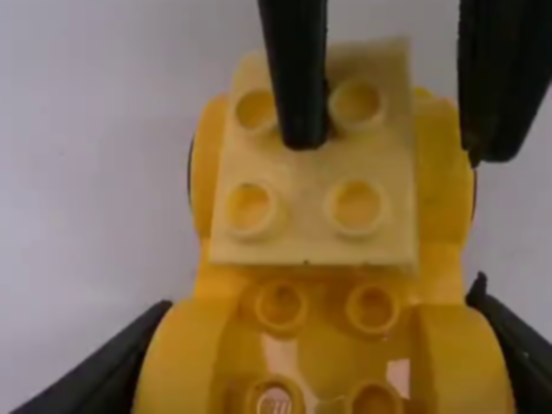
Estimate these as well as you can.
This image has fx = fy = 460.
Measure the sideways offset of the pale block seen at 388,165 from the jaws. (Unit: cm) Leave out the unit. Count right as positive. 1.0
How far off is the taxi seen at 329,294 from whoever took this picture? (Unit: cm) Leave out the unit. 8.1
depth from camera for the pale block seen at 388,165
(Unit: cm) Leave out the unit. 7.4
